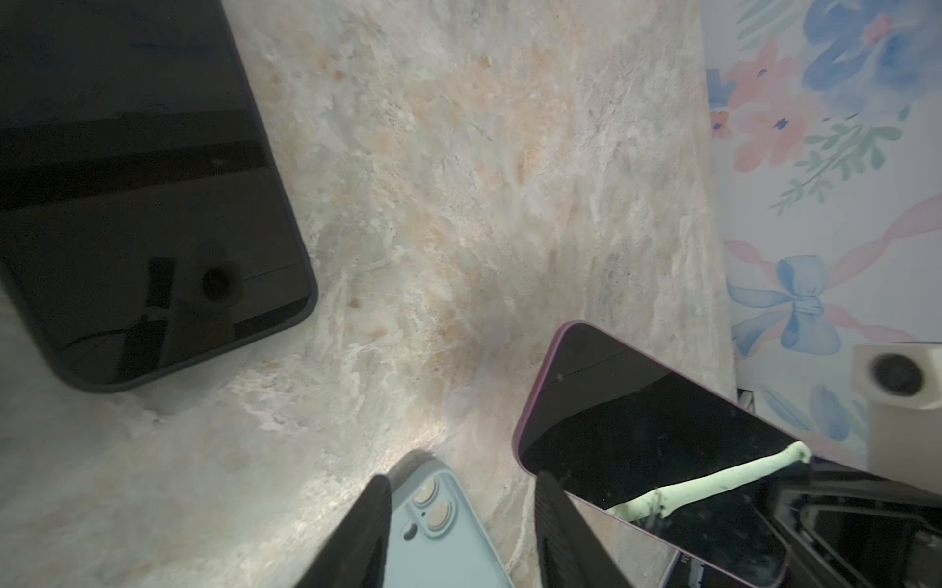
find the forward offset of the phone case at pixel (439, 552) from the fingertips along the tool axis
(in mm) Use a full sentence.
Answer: Measured along the approach axis, the fingertips are short of the phone case at pixel (439, 552) by 42 mm.
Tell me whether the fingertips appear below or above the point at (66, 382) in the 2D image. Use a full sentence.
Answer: In the 2D image, the fingertips are below the point at (66, 382).
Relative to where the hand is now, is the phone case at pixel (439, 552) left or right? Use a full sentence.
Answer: The phone case at pixel (439, 552) is positioned to the gripper's left.
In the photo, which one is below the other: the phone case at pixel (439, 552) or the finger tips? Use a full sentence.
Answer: In the photo, the phone case at pixel (439, 552) is below the finger tips.
